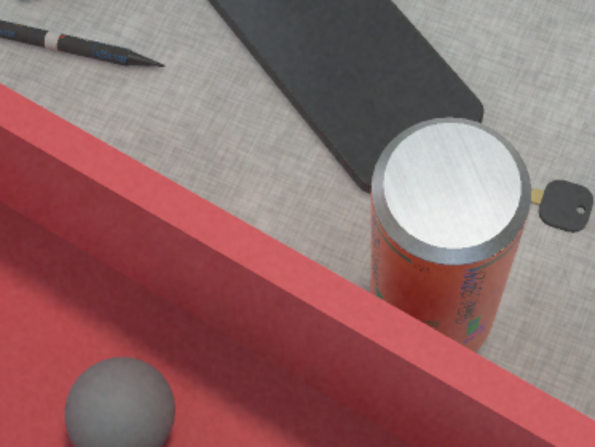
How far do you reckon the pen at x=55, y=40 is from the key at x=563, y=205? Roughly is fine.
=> 25 centimetres
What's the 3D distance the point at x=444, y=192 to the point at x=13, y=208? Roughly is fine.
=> 23 centimetres
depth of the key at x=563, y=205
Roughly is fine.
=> 52 centimetres
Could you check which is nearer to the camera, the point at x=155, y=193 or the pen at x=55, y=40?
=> The point at x=155, y=193
